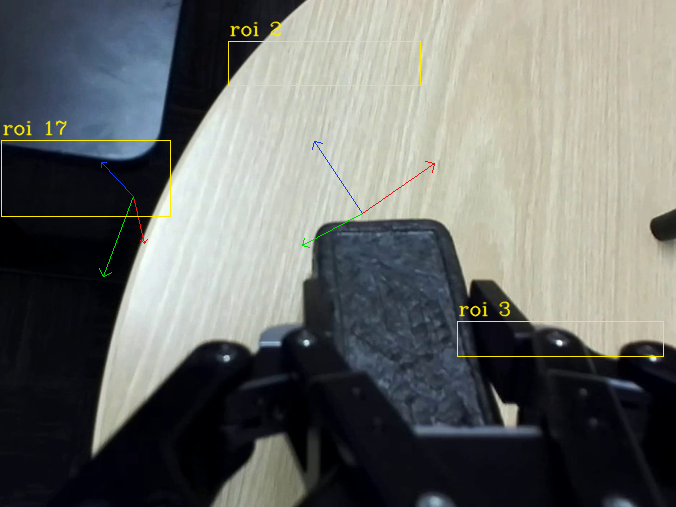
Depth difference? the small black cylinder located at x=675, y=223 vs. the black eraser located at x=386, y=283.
153 mm

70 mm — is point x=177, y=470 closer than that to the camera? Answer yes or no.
no

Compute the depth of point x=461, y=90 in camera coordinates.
321 mm

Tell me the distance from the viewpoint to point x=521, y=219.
310 mm

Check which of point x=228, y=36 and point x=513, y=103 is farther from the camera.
point x=228, y=36

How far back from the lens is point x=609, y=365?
127 mm

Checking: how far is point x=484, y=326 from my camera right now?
156 mm

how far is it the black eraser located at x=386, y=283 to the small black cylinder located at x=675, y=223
237 mm

